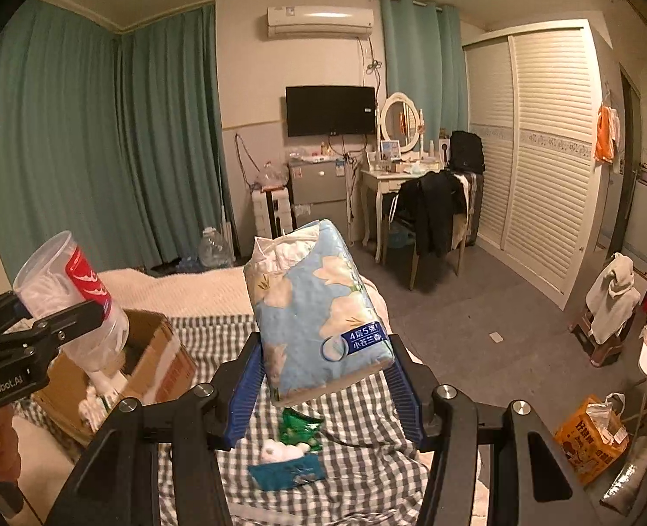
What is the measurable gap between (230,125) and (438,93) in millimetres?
1853

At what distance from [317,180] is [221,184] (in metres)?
0.884

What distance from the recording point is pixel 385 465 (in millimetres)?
294

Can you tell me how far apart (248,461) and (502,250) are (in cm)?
242.8

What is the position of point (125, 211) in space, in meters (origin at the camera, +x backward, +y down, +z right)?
(-1.855, -0.463, -1.726)

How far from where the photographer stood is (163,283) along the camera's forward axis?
746 mm

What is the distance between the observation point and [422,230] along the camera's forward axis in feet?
4.941

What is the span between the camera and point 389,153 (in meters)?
2.055

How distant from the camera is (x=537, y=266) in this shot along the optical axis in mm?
1607

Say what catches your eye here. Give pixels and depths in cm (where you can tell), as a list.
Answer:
- light blue flowered tissue pack [317, 308]: 10.4 cm
- teal packet [289, 474]: 28.1 cm
- green packet [299, 426]: 35.2 cm
- orange bag [594, 439]

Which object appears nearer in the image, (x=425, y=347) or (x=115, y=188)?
(x=425, y=347)

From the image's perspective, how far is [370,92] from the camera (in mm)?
1894

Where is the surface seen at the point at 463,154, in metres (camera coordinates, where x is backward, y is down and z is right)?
(-2.032, -0.974, 1.241)

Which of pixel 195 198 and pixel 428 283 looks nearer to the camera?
pixel 428 283

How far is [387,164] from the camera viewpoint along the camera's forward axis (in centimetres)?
203.2

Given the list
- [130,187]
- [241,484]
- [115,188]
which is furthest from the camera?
[130,187]

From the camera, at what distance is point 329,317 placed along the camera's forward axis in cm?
10.1

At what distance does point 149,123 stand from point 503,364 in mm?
3081
